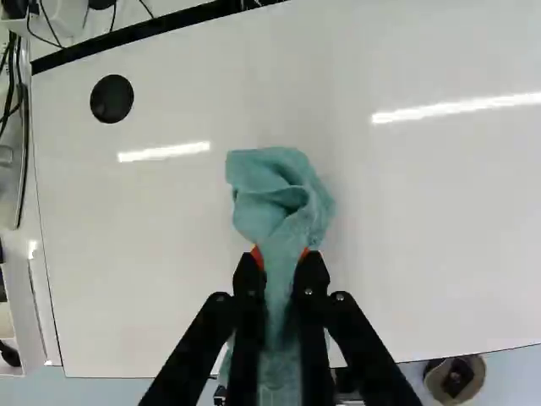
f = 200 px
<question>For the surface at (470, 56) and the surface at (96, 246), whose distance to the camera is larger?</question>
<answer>the surface at (96, 246)</answer>
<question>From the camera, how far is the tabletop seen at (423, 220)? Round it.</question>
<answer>12 inches</answer>
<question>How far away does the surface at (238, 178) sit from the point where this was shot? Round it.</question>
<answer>6 inches</answer>
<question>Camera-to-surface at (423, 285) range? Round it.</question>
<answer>12 inches</answer>
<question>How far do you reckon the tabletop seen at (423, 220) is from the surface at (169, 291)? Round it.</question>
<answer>17 inches</answer>
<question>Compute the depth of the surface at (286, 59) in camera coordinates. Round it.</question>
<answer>13 inches</answer>
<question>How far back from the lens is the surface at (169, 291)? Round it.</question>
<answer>14 inches</answer>
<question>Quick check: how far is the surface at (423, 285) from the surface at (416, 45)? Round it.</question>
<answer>14 inches</answer>
